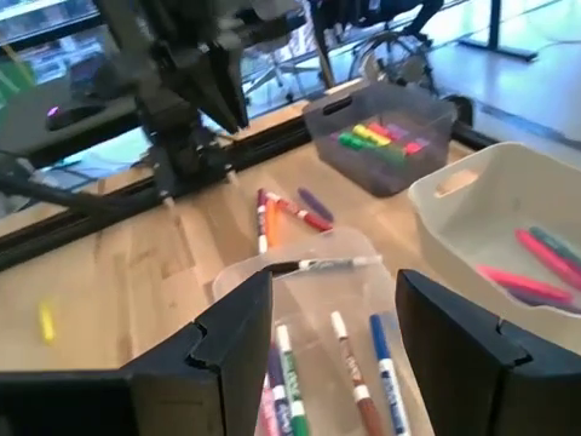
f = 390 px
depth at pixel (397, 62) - 8.4 feet
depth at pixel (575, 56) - 8.5 feet
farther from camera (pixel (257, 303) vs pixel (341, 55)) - Pixel (341, 55)
